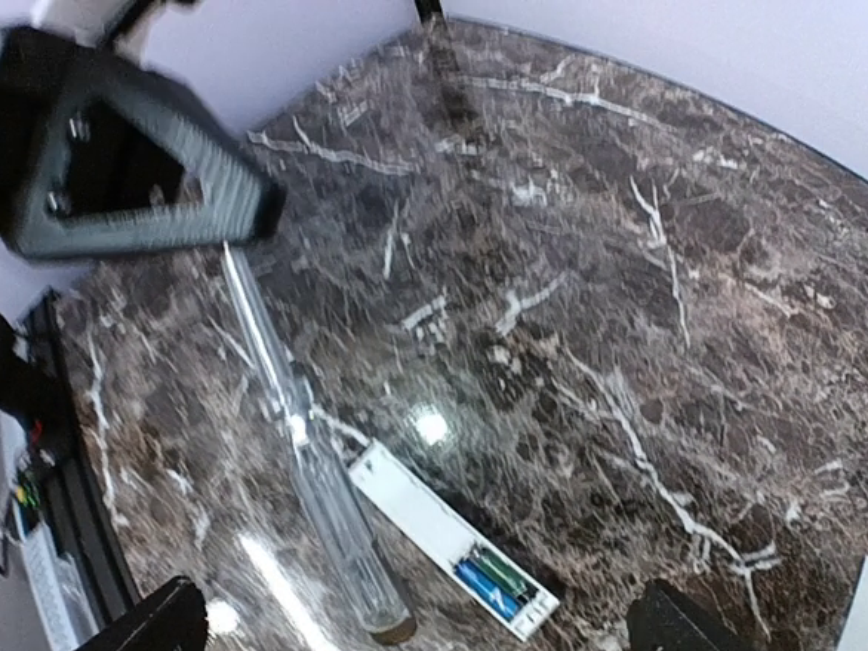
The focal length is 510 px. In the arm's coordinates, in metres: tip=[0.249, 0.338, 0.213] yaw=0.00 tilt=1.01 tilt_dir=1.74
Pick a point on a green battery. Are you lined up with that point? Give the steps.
Green battery: at (493, 567)
Spot straight below the gripper: (508, 623)
Error right in the picture ~ -0.006 m
Error up in the picture ~ 0.032 m
Picture right, in the arm's axes = (cos(yaw), sin(yaw)) = (cos(0.00), sin(0.00)) = (1.000, 0.000)
Picture up, in the arm's axes = (-sin(yaw), cos(yaw)) = (0.000, 1.000)
Move = error right * picture right + error up * picture up = -0.006 * (1.000, 0.000) + 0.032 * (0.000, 1.000) = (-0.006, 0.032) m
New position = tip + move = (0.249, 0.338) + (-0.006, 0.032) = (0.243, 0.370) m
Distance to move = sqrt((-0.006)**2 + 0.032**2) = 0.033 m
Lined up (within 0.02 m)? 0.033 >= 0.02, so no
